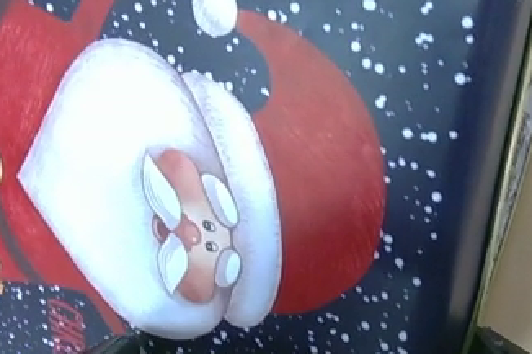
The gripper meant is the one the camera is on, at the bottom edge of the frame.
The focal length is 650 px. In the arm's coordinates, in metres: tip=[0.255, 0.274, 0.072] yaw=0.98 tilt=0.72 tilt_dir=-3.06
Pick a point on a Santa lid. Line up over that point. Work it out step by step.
Santa lid: at (315, 139)
Where the gripper would land: (301, 348)
Error right in the picture ≈ 0.015 m
Error up in the picture ≈ 0.051 m
Picture right, in the arm's axes = (cos(yaw), sin(yaw)) = (cos(0.98), sin(0.98)) = (0.557, 0.830)
Picture up, in the arm's axes = (-sin(yaw), cos(yaw)) = (-0.830, 0.557)
Move = error right × picture right + error up × picture up = 0.015 × (0.557, 0.830) + 0.051 × (-0.830, 0.557) = (-0.034, 0.041) m
New position = tip + move = (0.255, 0.274) + (-0.034, 0.041) = (0.221, 0.315) m
Length of the move = √((-0.034)² + 0.041²) = 0.053 m
Lined up to begin with (within 0.02 m)? 0.053 ≥ 0.02, so no
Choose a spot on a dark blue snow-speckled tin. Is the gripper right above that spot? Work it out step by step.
Dark blue snow-speckled tin: at (208, 110)
Where the gripper would land: (301, 348)
Error right in the picture ≈ -0.007 m
Error up in the picture ≈ 0.055 m
Picture right, in the arm's axes = (cos(yaw), sin(yaw)) = (cos(0.98), sin(0.98)) = (0.557, 0.830)
Picture up, in the arm's axes = (-sin(yaw), cos(yaw)) = (-0.830, 0.557)
Move = error right × picture right + error up × picture up = -0.007 × (0.557, 0.830) + 0.055 × (-0.830, 0.557) = (-0.050, 0.025) m
New position = tip + move = (0.255, 0.274) + (-0.050, 0.025) = (0.205, 0.299) m
Length of the move = √((-0.050)² + 0.025²) = 0.056 m
Lined up (within 0.02 m)? 0.056 ≥ 0.02, so no
